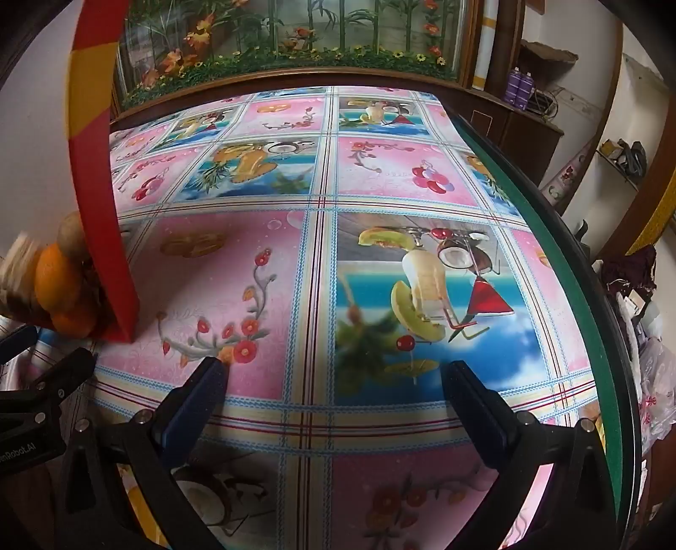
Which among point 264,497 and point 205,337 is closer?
point 264,497

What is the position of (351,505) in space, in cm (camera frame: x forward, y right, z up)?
(7.6, 0.6, -8.6)

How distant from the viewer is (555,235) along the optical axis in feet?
0.569

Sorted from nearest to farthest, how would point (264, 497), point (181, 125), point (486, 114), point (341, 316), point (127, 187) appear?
point (264, 497)
point (341, 316)
point (127, 187)
point (181, 125)
point (486, 114)

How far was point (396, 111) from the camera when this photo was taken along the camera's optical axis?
1.024ft

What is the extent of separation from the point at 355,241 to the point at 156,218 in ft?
0.539

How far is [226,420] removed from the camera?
0.095 m

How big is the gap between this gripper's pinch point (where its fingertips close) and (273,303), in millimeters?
43

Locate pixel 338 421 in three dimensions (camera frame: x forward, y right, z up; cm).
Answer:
(9.8, 0.1, -5.6)

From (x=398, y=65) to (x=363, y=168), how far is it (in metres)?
1.077

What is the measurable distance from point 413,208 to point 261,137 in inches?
8.12

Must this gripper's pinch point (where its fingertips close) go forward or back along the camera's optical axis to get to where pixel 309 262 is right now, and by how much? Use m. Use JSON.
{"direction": "forward", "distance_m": 0.019}

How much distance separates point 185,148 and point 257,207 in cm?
20.1

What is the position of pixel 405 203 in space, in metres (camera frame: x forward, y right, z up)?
(0.185, 0.053, 0.062)

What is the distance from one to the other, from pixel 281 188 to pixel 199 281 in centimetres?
9.9

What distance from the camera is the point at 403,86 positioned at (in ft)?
2.766

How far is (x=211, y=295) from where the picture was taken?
0.439ft

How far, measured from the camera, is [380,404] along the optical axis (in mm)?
102

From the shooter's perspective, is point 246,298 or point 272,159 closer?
point 246,298

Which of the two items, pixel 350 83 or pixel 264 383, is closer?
pixel 264 383

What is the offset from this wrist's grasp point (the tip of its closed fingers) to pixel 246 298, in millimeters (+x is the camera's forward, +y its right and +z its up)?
(4, -48, 30)

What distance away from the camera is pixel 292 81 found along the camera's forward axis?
2.718ft

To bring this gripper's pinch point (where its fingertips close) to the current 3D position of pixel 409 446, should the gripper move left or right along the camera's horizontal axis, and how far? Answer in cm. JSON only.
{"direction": "right", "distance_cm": 3.0}

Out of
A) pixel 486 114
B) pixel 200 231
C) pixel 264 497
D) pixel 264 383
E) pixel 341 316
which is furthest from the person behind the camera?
pixel 486 114

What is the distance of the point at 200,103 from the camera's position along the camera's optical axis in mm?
838

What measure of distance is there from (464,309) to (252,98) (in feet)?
1.475

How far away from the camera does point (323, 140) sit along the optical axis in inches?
10.01
